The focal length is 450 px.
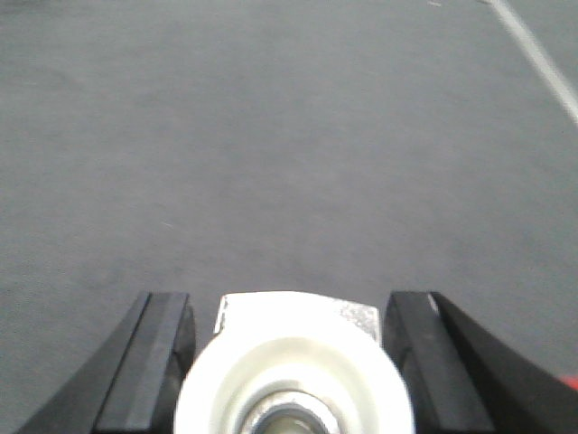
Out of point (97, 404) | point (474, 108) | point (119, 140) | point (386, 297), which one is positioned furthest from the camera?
point (474, 108)

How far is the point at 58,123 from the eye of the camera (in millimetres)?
573

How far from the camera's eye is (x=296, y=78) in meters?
0.655

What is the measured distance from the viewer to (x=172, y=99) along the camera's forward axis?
2.017 feet

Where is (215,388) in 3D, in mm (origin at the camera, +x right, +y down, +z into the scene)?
(-13, 34, 83)

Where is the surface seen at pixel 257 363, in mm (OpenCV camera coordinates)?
(-6, 33, 92)

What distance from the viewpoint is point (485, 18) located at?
31.48 inches

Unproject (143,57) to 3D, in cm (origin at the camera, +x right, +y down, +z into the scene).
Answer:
(-22.2, -22.3, 69.0)

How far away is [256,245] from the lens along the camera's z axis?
0.441 m

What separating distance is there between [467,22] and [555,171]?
15.14 inches

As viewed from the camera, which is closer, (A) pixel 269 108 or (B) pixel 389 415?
(B) pixel 389 415

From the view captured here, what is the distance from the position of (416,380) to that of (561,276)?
1.351 ft

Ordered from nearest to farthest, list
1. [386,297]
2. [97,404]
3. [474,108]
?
[97,404]
[386,297]
[474,108]

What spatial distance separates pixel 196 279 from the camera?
41.0cm

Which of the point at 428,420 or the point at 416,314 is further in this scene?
the point at 416,314

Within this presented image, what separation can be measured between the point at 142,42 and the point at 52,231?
0.394 meters

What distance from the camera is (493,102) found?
2.047 ft

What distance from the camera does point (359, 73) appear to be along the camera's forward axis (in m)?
0.668

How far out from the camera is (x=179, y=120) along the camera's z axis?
580 mm

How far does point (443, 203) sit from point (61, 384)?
39.5 cm

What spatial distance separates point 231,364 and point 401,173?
1.511ft

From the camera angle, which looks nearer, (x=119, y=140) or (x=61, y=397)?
(x=61, y=397)

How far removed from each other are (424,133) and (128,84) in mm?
414
